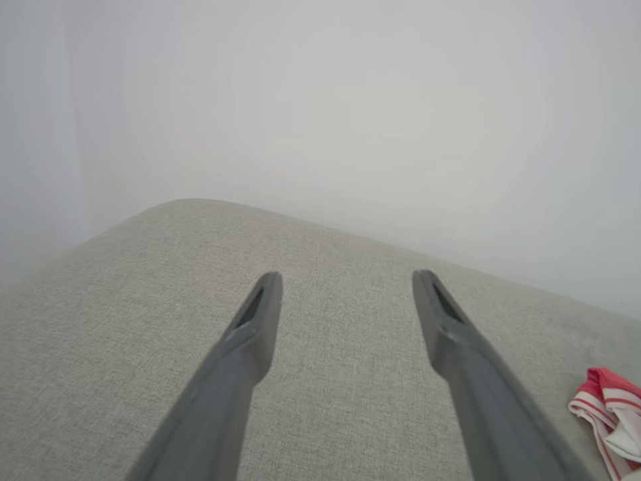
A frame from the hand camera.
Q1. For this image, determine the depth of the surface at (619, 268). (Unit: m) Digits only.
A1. 0.580

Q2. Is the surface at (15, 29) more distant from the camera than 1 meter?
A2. Nope

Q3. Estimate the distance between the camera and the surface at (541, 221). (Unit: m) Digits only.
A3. 0.565

